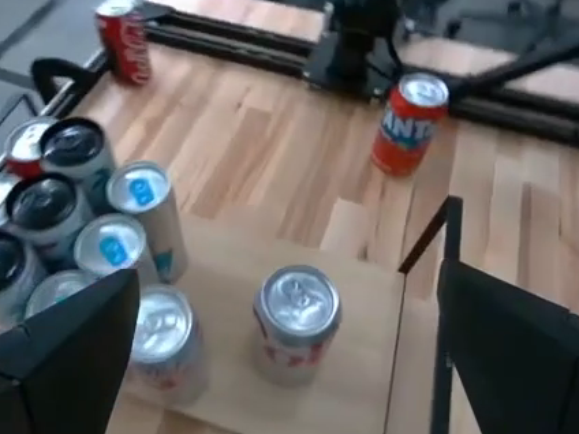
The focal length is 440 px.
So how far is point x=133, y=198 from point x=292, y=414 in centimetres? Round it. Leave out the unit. 23
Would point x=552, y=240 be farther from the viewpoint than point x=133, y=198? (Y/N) Y
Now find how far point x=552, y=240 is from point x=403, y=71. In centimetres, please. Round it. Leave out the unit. 31
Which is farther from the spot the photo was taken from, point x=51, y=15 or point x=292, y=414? point x=51, y=15
